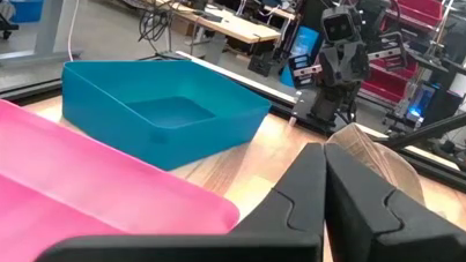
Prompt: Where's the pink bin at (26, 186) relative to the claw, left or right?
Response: left

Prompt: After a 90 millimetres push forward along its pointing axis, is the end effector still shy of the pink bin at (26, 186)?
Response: Yes.

